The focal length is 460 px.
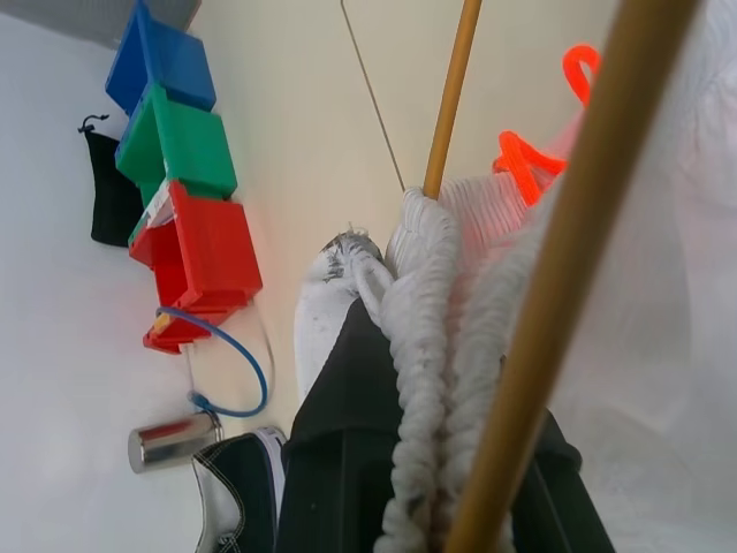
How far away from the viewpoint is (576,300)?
61 mm

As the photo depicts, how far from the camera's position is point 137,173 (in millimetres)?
576

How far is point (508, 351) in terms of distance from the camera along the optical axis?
67mm

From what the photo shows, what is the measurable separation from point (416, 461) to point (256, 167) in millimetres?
453

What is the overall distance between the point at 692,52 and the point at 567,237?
0.170 metres

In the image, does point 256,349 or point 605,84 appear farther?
point 256,349

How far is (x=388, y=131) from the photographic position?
0.331 metres

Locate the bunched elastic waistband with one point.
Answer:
(419, 298)

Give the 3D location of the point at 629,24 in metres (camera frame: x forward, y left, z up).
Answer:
(0.052, -0.030, 0.029)

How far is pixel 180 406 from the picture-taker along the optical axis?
0.546 m

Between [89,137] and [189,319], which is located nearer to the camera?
[189,319]

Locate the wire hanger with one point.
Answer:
[564,288]

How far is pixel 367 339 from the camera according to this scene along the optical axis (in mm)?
68

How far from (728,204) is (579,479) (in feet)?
0.501

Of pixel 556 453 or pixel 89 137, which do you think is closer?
pixel 556 453

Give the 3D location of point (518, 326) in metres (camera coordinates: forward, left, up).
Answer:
(0.064, -0.021, -0.007)

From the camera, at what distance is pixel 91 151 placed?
59.0 cm

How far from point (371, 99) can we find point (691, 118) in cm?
22.4

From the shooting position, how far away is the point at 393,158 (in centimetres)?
32.9
